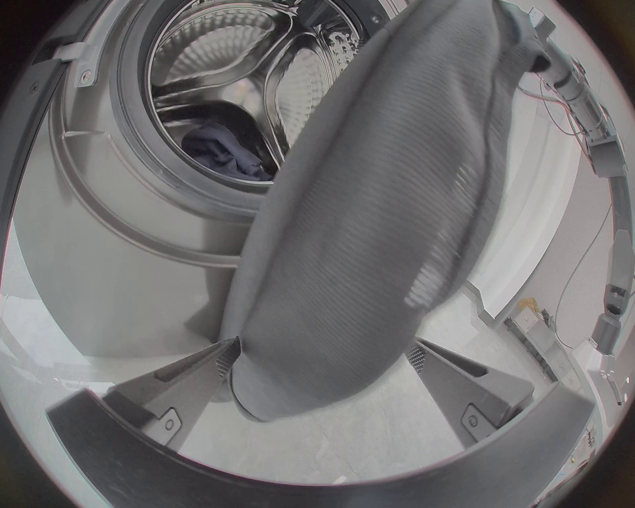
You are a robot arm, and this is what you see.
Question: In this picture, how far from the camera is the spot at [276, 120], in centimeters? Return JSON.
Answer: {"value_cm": 35.0}

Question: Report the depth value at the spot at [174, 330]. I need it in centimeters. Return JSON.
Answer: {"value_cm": 21.3}

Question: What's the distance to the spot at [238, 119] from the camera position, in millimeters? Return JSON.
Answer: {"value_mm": 306}

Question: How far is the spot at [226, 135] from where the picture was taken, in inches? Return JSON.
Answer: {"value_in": 9.0}

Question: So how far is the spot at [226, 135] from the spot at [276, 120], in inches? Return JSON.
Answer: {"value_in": 7.2}

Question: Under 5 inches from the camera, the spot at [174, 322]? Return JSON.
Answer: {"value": false}

